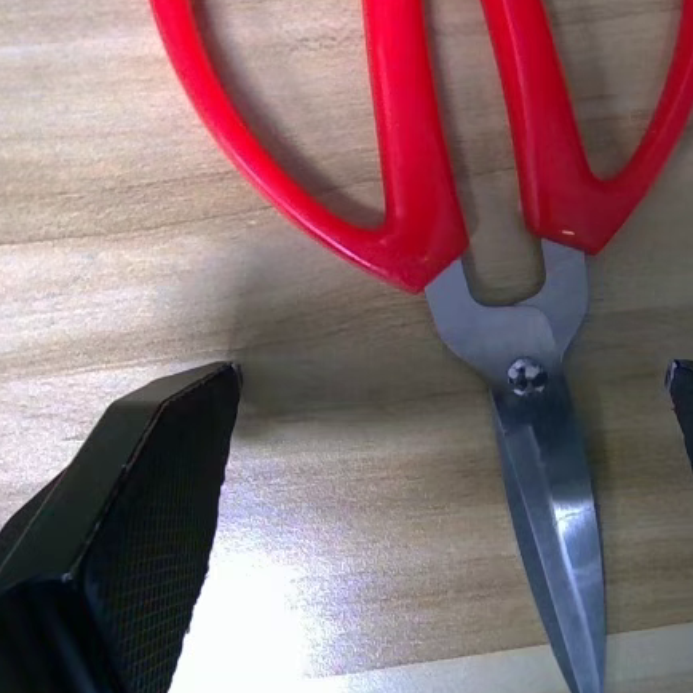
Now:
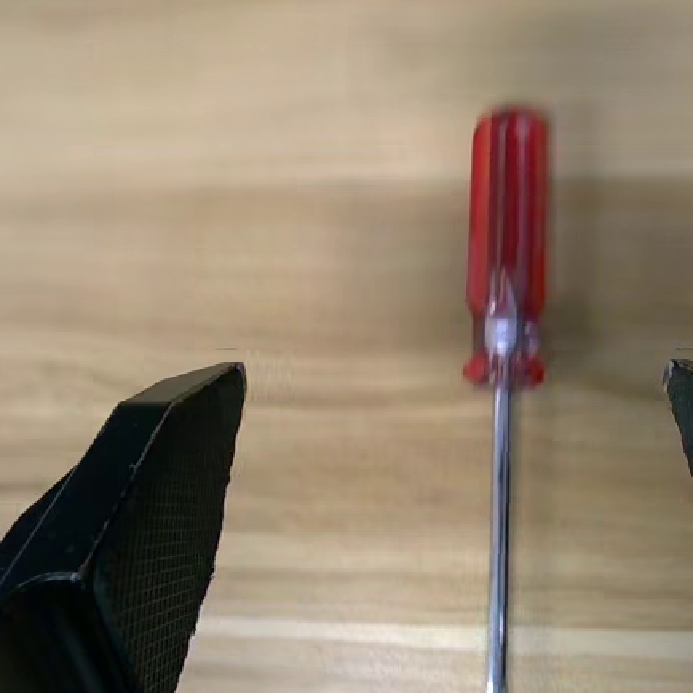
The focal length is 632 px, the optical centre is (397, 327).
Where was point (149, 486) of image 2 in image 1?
on the gripper
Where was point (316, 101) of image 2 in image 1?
out of view
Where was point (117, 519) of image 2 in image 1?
on the gripper
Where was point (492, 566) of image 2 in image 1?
out of view
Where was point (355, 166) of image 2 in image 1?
out of view
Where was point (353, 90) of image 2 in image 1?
out of view
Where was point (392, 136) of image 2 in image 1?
out of view
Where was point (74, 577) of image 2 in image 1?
on the gripper
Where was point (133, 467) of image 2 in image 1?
on the gripper
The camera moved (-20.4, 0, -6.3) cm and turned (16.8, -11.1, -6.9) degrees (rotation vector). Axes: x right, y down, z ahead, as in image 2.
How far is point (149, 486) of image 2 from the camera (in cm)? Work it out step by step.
In image 1: it moves with the camera, so can't triangulate
Depth by eye ≈ 6.7 cm
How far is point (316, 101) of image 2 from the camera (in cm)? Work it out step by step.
In image 1: out of view, so can't triangulate
Depth by eye ≈ 21.8 cm
